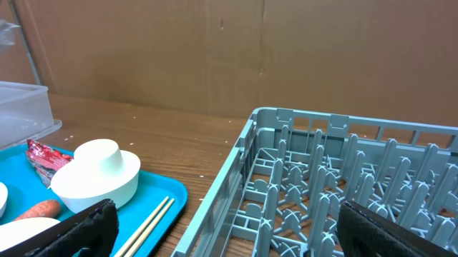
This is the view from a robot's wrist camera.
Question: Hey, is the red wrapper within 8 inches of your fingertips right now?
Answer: no

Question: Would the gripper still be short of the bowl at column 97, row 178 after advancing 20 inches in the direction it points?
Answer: no

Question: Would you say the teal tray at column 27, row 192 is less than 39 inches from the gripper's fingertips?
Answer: yes

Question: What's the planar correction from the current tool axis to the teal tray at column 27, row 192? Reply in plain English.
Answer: To line the gripper up with the teal tray at column 27, row 192 in its own frame, it should move 12.8 inches left and 7.1 inches down.

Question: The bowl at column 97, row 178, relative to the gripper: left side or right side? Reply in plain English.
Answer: To bring the tool in line with the bowl at column 97, row 178, nudge it left.

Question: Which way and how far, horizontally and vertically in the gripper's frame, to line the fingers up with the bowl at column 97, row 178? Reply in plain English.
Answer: The in-plane displacement from the gripper axis to the bowl at column 97, row 178 amounts to 7.1 inches left and 4.9 inches down.

